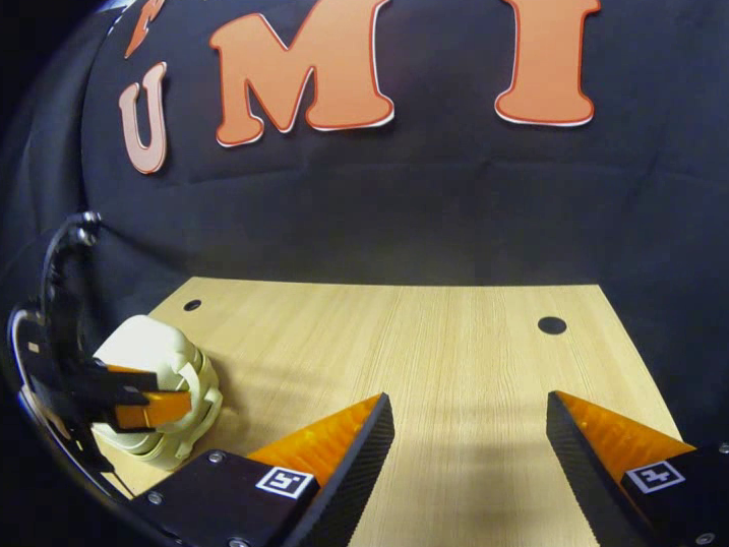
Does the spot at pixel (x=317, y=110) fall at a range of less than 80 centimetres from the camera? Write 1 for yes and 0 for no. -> 1
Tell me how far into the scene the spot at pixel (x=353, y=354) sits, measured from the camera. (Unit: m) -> approximately 0.557 metres
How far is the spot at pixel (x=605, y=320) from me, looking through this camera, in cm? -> approximately 47.4 centimetres
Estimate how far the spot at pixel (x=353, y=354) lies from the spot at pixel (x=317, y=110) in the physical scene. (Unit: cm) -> approximately 46.2 centimetres
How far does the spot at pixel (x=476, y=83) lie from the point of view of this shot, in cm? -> approximately 37.3 centimetres
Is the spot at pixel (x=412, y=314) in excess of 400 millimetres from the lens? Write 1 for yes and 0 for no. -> 1
